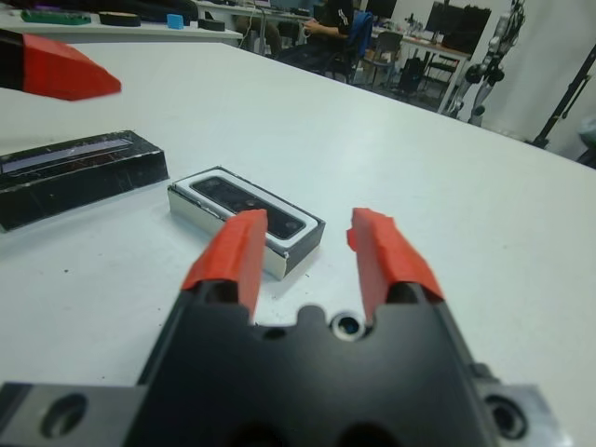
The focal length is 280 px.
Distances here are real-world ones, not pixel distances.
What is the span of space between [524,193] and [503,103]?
3300mm

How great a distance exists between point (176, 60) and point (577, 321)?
78.5cm

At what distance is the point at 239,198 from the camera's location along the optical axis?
0.653 ft

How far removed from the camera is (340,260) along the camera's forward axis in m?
0.196

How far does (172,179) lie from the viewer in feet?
0.790

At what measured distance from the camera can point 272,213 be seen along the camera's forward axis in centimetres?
19.2

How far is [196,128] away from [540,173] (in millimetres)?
504

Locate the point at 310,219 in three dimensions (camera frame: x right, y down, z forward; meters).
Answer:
(0.003, -0.015, 0.193)

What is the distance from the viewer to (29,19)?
2.251 feet

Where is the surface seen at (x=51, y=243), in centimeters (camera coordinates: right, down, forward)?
(-15.3, 0.2, 16.4)

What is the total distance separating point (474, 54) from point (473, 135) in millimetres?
3196

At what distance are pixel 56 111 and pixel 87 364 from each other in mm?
344

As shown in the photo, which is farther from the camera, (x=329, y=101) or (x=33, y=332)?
(x=329, y=101)

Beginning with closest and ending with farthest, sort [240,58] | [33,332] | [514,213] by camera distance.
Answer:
1. [33,332]
2. [514,213]
3. [240,58]

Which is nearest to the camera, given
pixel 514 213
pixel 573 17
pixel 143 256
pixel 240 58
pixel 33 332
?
pixel 33 332

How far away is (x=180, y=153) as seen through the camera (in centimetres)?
28.1

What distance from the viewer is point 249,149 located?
0.315 meters

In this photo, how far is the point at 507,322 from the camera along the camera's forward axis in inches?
6.97

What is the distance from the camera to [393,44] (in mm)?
2982

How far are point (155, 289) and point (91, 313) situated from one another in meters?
0.029

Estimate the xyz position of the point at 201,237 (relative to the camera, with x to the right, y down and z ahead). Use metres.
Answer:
(-0.072, -0.002, 0.191)

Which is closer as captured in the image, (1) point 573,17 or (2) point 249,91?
(2) point 249,91

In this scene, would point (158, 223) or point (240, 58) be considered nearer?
point (158, 223)
